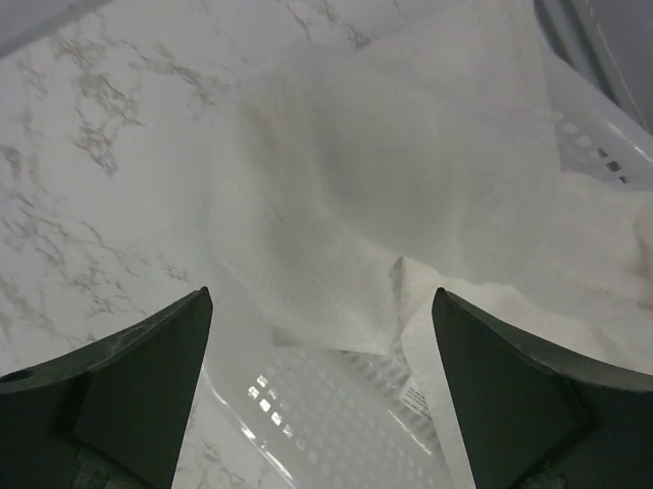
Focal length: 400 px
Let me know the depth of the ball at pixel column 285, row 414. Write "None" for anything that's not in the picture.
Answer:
None
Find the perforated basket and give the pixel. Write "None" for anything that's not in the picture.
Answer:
column 327, row 418
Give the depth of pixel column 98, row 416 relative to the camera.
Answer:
79 millimeters from the camera.
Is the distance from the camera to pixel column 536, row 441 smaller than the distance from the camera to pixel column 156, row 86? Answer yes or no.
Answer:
yes
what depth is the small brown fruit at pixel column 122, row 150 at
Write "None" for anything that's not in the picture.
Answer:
None
